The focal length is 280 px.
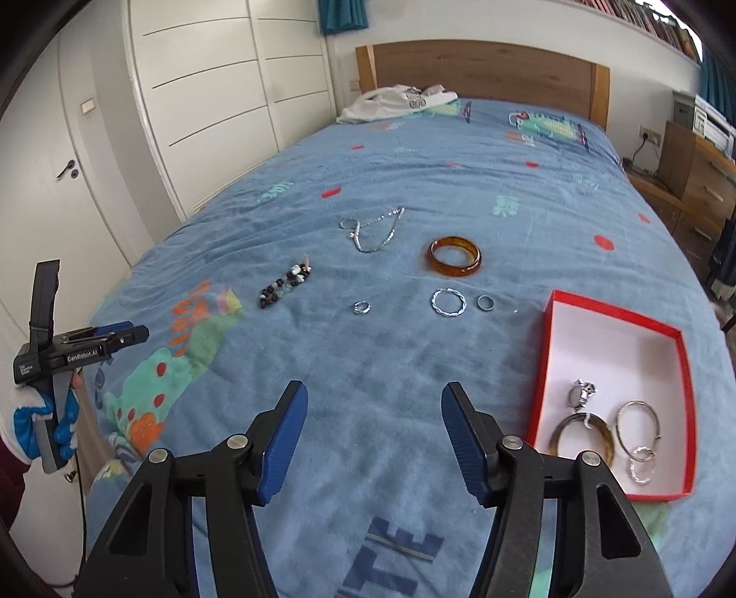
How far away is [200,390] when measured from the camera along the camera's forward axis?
28.8cm

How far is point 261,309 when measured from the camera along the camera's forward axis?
14.06 inches

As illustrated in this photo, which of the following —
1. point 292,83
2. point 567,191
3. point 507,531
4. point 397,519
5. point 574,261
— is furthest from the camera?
point 292,83

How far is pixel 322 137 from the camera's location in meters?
1.03

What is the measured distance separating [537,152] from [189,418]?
43.46 inches

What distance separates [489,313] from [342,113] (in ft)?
4.82

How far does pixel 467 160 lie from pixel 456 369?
624mm

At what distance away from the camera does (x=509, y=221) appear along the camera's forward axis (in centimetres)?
42.8

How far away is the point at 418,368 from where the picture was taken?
27.1cm

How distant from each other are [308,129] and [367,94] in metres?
0.48

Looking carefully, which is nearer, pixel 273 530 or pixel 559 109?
pixel 273 530

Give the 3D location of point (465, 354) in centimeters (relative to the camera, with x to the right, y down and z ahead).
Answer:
(9.0, 4.0, 27.0)

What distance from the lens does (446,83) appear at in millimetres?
1230

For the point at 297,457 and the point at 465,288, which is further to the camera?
the point at 465,288

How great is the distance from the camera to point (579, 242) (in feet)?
1.25

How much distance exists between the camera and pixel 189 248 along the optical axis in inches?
21.22

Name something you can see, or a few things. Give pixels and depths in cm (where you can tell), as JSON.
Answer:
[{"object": "headboard", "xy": [483, 69]}, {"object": "bead bracelet", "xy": [285, 283]}, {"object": "blue patterned bedspread", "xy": [414, 193], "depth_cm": 51.2}, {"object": "red box", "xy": [617, 318], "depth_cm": 24.2}, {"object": "amber bangle", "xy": [456, 256]}, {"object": "chain", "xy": [375, 230]}]

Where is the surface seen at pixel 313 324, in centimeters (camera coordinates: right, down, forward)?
(-7.2, 1.2, 33.1)
